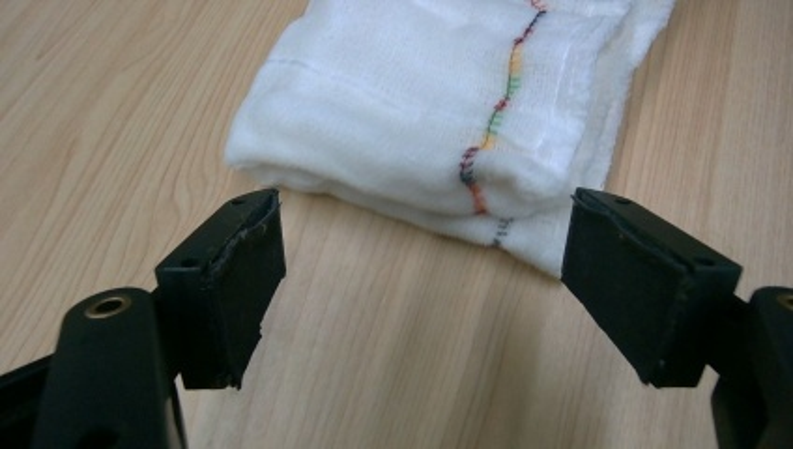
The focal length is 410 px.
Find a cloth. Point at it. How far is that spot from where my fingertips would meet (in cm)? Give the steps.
Where the fingertips would meet: pixel (414, 207), depth ≈ 10.8 cm
Cloth: pixel (431, 109), depth ≈ 13.6 cm
Ahead = object depth - fingertip depth = 13.6 - 10.8 = 2.8 cm
Right of the fingertips ≈ 0.7 cm
Down from the fingertips ≈ -3.4 cm
Straight-line distance = √(ahead² + right² + down²) = √(2.8² + 0.7² + (-3.4)²) = 4.5 cm
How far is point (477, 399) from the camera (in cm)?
12.8
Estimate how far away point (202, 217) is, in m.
0.170
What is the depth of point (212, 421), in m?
0.139
